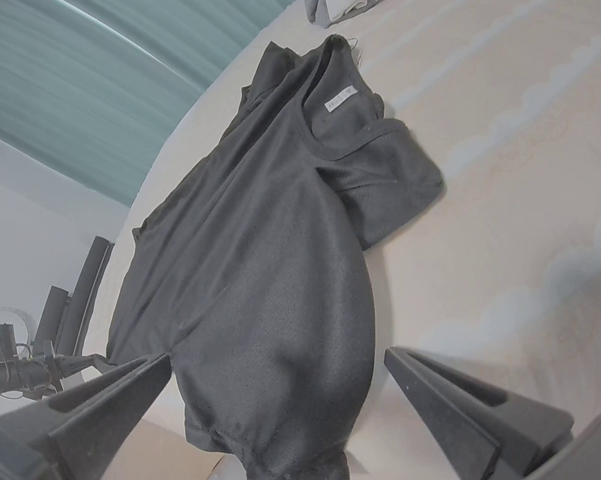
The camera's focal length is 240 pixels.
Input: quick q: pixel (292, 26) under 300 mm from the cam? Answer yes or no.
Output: no
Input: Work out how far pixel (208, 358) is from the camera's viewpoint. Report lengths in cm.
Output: 14.9 cm
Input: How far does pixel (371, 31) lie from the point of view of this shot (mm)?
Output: 224 mm
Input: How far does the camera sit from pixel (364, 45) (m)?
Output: 0.219 m
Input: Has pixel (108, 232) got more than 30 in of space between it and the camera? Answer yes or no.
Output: yes
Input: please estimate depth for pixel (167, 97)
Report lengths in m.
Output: 1.362 m
